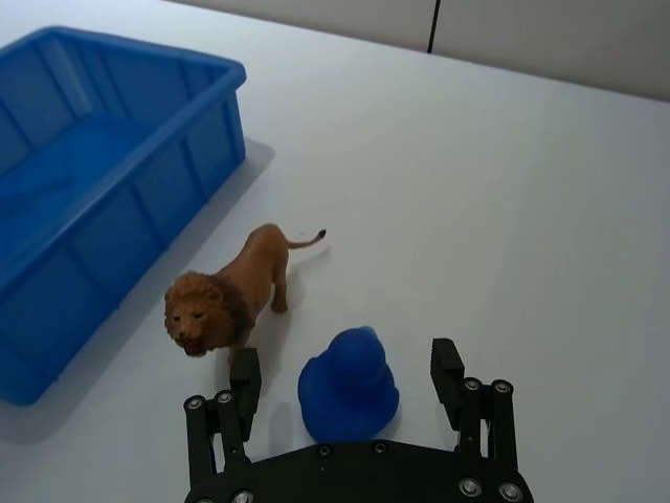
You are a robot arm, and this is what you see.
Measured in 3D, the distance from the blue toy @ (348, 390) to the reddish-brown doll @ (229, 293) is 2.5 inches.
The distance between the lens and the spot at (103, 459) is 7.3 inches.
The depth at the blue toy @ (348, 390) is 6.7 inches.
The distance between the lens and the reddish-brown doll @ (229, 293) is 6.6 inches.
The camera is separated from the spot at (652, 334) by 9.0 inches.
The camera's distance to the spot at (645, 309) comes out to 9.4 inches.
